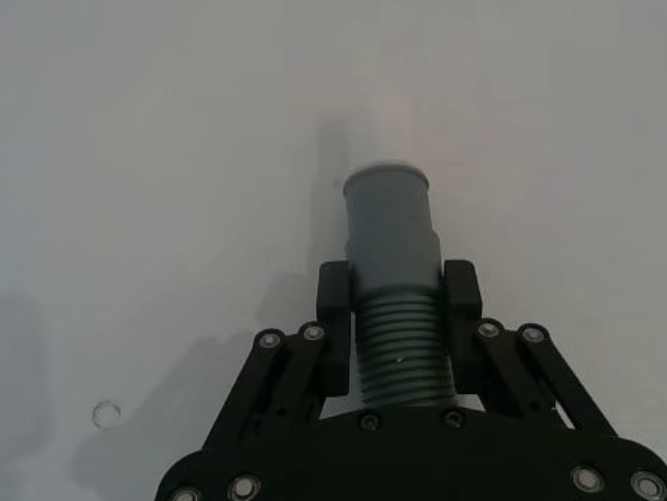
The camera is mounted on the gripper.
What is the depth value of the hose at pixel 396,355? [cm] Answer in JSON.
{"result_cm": 15}
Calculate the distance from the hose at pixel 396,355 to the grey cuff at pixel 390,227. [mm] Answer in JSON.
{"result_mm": 37}
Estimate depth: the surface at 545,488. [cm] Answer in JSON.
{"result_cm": 10}
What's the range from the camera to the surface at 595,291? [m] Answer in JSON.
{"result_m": 0.18}
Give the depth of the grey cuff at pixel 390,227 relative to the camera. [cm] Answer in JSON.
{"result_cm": 17}
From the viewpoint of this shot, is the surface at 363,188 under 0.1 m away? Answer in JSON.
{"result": false}
